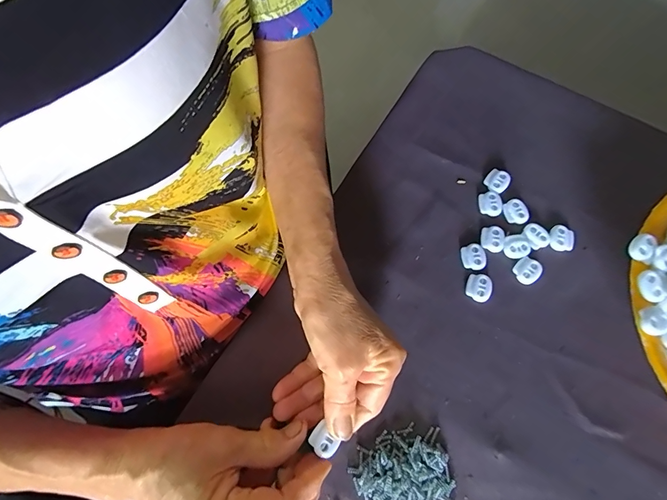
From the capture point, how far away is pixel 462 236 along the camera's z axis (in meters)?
0.328

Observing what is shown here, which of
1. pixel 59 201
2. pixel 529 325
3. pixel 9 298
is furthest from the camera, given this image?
pixel 529 325

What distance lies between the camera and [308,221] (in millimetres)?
252

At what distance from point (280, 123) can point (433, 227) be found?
0.504 ft

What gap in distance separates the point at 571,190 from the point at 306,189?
0.783 feet

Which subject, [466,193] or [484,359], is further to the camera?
[466,193]

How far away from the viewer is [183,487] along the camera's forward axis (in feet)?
0.711

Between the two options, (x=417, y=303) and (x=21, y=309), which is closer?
(x=21, y=309)

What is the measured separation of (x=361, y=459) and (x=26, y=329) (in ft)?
0.727

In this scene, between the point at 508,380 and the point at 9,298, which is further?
the point at 508,380

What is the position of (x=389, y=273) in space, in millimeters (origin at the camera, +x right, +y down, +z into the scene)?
(46, 20, 317)

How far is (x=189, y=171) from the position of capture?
0.620ft

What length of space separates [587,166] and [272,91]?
27.9 cm

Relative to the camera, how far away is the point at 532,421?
28.2 cm

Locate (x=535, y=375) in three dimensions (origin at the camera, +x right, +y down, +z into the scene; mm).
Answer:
(153, 95, 293)

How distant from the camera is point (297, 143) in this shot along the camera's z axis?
0.876 ft

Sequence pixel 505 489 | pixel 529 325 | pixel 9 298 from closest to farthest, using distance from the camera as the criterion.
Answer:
pixel 9 298 < pixel 505 489 < pixel 529 325

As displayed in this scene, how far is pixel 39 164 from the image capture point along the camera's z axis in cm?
14.1

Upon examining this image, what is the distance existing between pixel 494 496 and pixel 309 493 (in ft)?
0.433

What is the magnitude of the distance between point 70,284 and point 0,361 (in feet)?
0.197

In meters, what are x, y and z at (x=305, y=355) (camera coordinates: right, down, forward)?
(-0.021, 0.081, 0.295)

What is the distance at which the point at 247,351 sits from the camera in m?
0.303

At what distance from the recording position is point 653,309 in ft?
0.872
